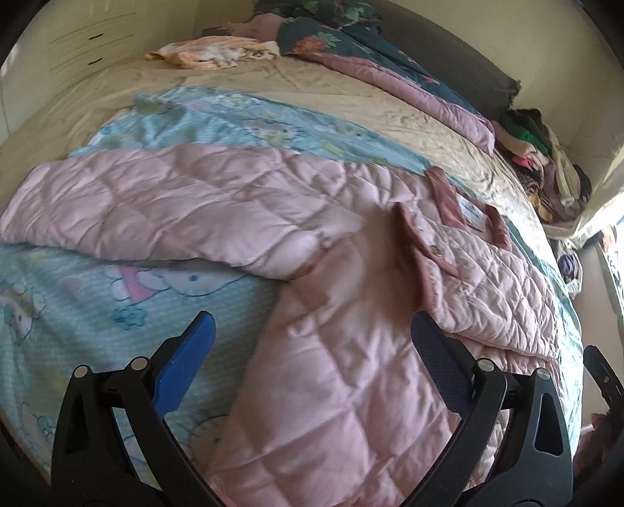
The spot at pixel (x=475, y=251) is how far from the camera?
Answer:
26.3 centimeters
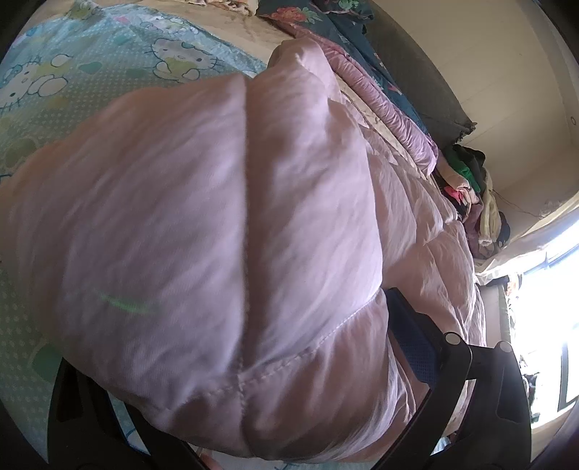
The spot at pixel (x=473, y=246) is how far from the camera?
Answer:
133.7 centimeters
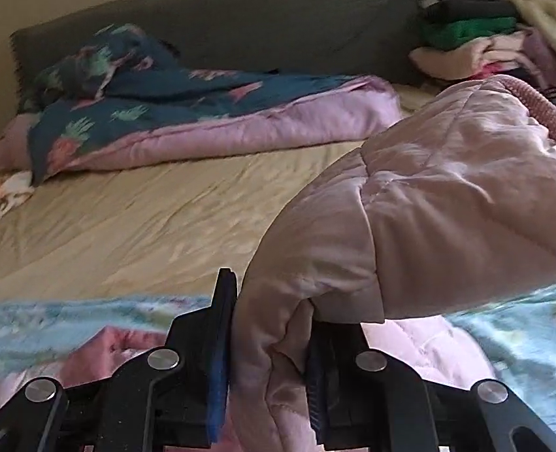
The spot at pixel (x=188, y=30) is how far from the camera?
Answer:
167.6 centimeters
